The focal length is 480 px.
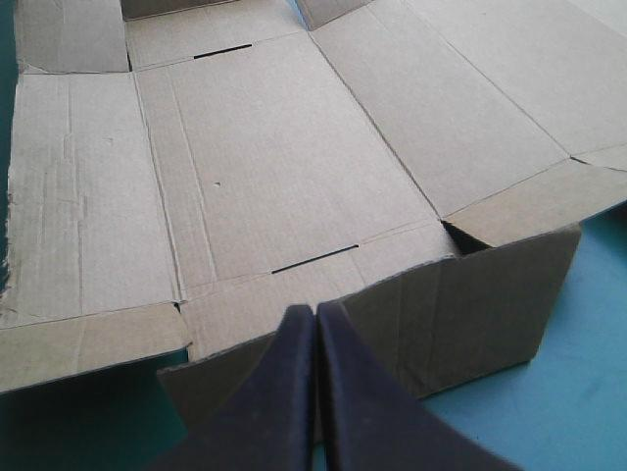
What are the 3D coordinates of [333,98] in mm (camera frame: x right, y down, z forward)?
(20, -94, 405)

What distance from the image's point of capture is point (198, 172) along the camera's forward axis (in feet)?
1.156

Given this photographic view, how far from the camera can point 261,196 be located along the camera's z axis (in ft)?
1.095

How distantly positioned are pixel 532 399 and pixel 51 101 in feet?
1.339

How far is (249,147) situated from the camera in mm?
369

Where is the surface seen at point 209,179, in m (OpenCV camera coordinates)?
(-0.072, -0.023, 0.347)

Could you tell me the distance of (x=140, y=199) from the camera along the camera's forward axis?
0.329 metres

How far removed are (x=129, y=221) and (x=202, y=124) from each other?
10.9cm

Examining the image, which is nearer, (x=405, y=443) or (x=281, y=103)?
(x=405, y=443)

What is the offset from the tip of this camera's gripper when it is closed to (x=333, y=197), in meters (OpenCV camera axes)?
(0.015, -0.041, 0.211)

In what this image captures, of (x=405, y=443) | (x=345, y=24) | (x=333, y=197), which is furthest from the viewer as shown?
(x=345, y=24)

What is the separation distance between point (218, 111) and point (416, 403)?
354 mm

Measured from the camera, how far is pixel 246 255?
0.303 metres

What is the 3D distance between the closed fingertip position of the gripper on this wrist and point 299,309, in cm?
1.2

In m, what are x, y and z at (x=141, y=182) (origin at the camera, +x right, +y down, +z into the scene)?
(-0.118, -0.021, 0.340)

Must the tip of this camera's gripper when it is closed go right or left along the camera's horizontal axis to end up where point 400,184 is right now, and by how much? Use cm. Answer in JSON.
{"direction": "right", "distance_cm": 6.1}

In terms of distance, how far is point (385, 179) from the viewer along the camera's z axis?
340 millimetres

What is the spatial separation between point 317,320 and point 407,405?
3.5 centimetres

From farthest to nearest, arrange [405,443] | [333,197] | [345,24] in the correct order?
[345,24] > [333,197] > [405,443]

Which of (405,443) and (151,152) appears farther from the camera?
(151,152)

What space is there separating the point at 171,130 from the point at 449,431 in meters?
0.354

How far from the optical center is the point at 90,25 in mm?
460

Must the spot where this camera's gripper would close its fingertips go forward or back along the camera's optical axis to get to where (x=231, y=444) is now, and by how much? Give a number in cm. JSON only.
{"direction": "back", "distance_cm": 5.6}

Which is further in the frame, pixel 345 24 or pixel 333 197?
pixel 345 24

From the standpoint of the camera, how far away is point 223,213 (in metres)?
0.325

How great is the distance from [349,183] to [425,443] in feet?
0.920

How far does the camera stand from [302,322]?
104mm
